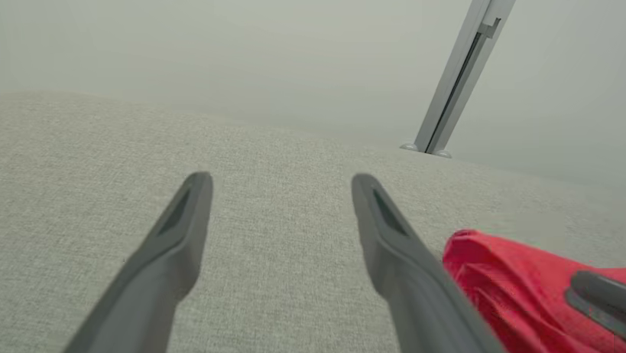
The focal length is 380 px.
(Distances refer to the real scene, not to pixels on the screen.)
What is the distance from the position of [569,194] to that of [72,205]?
19.35 inches

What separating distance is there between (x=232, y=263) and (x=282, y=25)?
517 millimetres

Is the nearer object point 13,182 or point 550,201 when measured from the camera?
point 13,182

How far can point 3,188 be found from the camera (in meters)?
0.253

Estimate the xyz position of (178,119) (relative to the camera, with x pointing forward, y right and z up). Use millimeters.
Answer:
(398, -147, 62)

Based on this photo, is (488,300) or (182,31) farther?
(182,31)

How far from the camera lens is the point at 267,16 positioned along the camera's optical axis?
63.4 centimetres

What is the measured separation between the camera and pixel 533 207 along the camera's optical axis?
14.98 inches

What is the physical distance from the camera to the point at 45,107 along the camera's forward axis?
37.9 cm

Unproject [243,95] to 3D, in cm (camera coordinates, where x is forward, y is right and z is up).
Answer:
(71.5, -13.5, 15.9)

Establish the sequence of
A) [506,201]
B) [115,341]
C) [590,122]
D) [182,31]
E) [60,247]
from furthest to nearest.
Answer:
[590,122], [182,31], [506,201], [60,247], [115,341]

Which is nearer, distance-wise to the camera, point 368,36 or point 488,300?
point 488,300

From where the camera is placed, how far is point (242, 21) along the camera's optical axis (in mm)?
640

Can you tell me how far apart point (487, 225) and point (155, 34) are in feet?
2.042

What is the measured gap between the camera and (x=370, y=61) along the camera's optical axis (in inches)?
26.64

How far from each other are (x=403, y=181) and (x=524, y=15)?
469mm

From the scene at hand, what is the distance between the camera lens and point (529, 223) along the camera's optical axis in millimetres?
348

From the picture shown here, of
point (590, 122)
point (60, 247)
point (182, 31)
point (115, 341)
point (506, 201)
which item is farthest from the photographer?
point (590, 122)

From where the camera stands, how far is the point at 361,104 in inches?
28.42

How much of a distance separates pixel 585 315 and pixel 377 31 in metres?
0.553

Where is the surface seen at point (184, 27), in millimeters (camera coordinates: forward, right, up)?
(646, -231, 267)

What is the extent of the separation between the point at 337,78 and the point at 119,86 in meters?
0.430

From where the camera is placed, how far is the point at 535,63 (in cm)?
67.5
